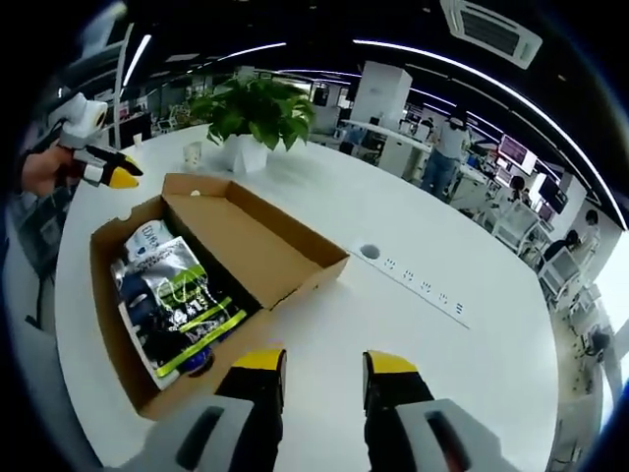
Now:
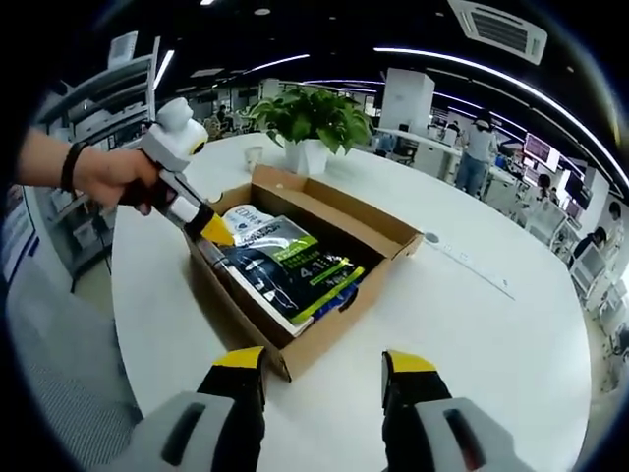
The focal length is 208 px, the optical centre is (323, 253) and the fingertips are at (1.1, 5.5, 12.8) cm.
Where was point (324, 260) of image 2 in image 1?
[205, 299]
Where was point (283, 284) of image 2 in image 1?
[156, 328]
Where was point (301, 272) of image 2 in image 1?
[175, 315]
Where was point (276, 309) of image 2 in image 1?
[146, 356]
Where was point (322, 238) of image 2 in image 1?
[212, 268]
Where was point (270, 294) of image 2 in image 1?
[144, 338]
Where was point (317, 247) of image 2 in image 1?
[203, 280]
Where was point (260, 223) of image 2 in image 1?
[157, 247]
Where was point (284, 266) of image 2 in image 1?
[161, 306]
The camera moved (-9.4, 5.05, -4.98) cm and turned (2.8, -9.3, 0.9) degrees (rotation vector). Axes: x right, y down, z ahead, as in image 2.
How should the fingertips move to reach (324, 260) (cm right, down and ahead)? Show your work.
In image 1: (205, 299)
Lens distortion: too large to triangulate
Estimated depth ≈ 25.2 cm
Right of the camera = (x - centre x) * depth / focal length = (324 - 323) * 25.2 / 208 = 0.1 cm
Down from the camera = (y - centre y) * depth / focal length = (260 - 253) * 25.2 / 208 = 0.8 cm
From the fingertips = (right, down, depth) - fingertips = (0.1, 0.8, 25.2) - (1.1, 5.5, 12.8) = (-1.0, -4.7, 12.4) cm
Between the fingers? no
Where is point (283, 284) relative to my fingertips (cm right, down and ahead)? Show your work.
In image 1: (156, 328)
Lens distortion: too large to triangulate
Estimated depth ≈ 21.3 cm
Right of the camera = (x - centre x) * depth / focal length = (283 - 323) * 21.3 / 208 = -4.1 cm
Down from the camera = (y - centre y) * depth / focal length = (284 - 253) * 21.3 / 208 = 3.2 cm
From the fingertips = (right, down, depth) - fingertips = (-4.1, 3.2, 21.3) - (1.1, 5.5, 12.8) = (-5.2, -2.3, 8.5) cm
Between the fingers? no
